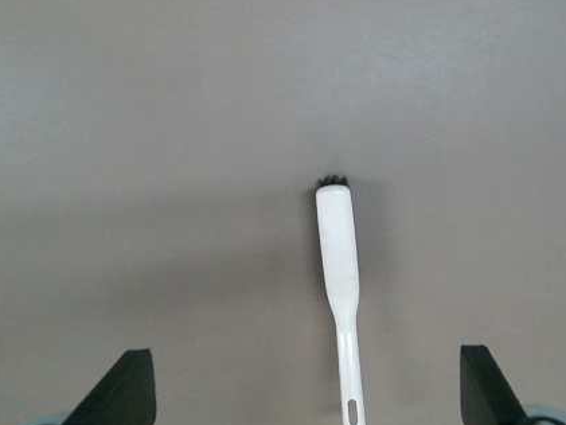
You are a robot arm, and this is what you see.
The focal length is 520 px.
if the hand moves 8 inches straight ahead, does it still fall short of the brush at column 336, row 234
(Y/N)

Y

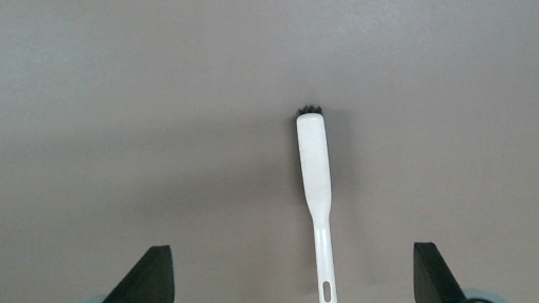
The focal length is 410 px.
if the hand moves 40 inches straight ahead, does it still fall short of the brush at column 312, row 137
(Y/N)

N

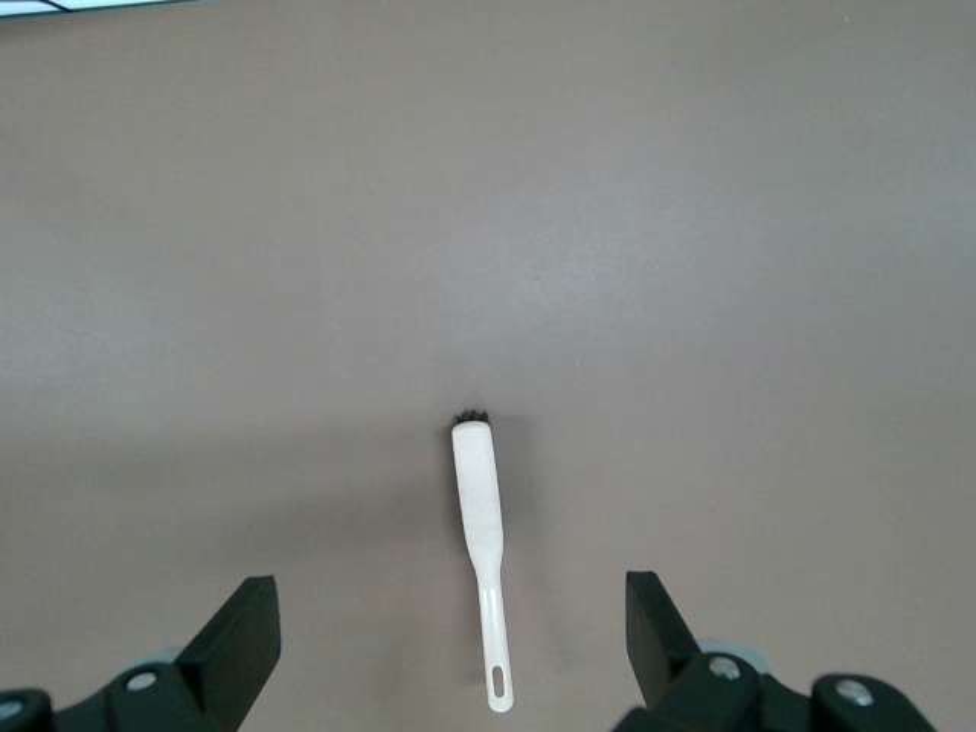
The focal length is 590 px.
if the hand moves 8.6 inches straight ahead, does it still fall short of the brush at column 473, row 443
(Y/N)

Y

